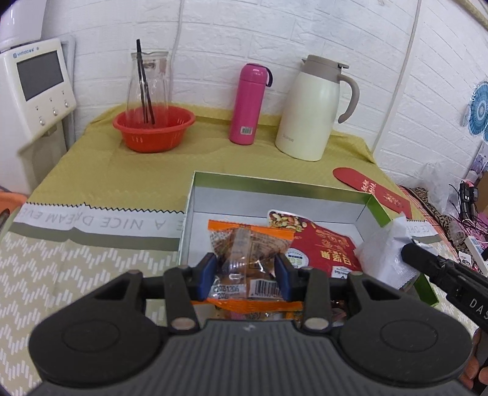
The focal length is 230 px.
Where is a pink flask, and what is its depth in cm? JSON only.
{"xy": [249, 104], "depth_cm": 49.1}
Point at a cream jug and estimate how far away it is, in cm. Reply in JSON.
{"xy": [314, 110], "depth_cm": 48.3}
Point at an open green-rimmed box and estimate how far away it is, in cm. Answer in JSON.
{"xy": [274, 183], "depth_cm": 30.3}
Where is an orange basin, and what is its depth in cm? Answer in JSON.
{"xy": [154, 129], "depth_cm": 38.2}
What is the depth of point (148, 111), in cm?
42.0
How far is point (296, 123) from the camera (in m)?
0.514
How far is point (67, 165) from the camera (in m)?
0.344
